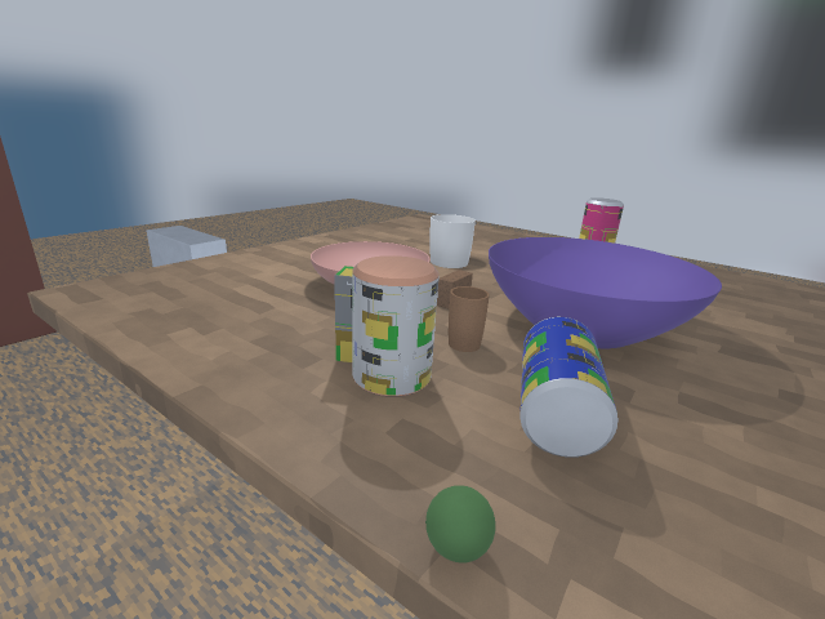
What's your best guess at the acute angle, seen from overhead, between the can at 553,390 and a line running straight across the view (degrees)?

76

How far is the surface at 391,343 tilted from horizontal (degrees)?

90

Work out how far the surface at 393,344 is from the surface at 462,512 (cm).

15.8

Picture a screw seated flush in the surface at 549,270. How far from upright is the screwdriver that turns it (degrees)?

50

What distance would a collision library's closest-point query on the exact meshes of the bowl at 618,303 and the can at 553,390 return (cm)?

2.4

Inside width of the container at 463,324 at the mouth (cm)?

3.7

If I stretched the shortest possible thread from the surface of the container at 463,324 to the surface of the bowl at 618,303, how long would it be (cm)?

2.7

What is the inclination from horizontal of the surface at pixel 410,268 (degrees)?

0

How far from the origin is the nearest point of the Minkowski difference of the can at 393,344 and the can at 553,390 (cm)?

8.0

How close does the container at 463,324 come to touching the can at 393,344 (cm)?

5.1

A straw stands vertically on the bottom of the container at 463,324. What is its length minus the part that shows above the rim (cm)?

5.6

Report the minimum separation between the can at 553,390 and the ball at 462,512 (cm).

8.1

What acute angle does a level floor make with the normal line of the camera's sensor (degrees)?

23

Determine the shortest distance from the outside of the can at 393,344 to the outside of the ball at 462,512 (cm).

12.9

